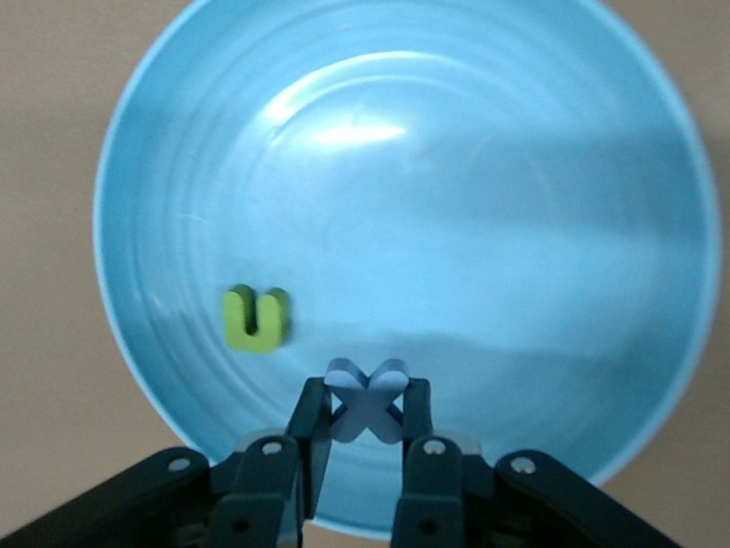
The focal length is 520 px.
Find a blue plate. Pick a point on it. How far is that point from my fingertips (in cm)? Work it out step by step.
Where the fingertips would meet: pixel (365, 428), depth ≈ 16.4 cm
Blue plate: pixel (433, 173), depth ≈ 17.9 cm
Ahead = object depth - fingertip depth = 17.9 - 16.4 = 1.5 cm
Right of the fingertips ≈ 2.2 cm
Down from the fingertips ≈ -8.2 cm
Distance = sqrt(ahead^2 + right^2 + down^2) = sqrt(1.5^2 + 2.2^2 + (-8.2)^2) = 8.6 cm
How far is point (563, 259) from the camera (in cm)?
17.7
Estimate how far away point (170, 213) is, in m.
0.192
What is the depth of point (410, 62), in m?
0.171
